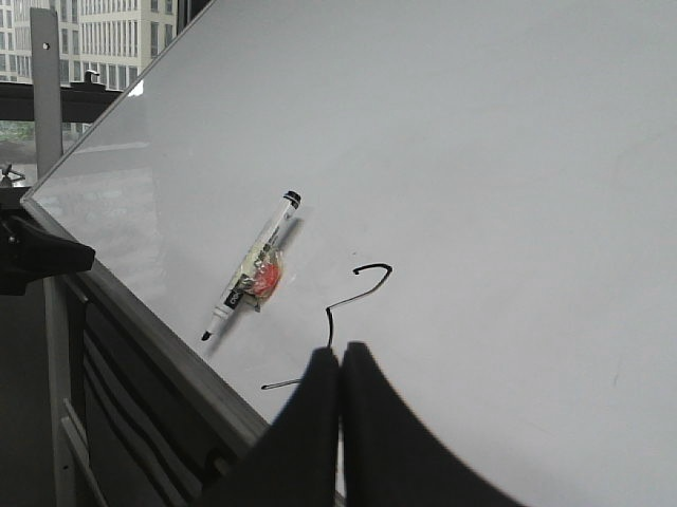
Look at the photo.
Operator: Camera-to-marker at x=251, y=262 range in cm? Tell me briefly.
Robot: Close to 41.0cm.
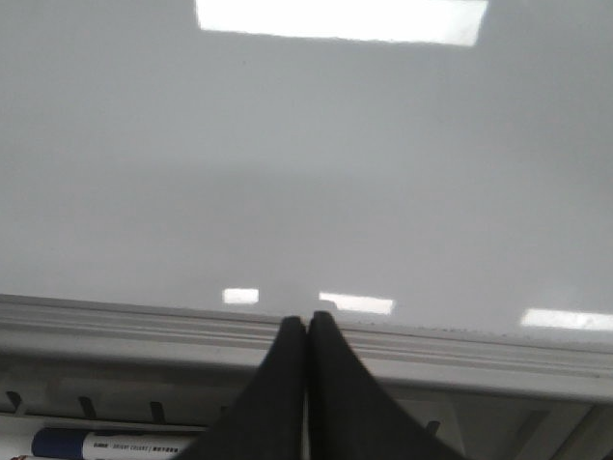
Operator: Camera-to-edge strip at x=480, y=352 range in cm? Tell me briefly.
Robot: Close to 16.9cm.
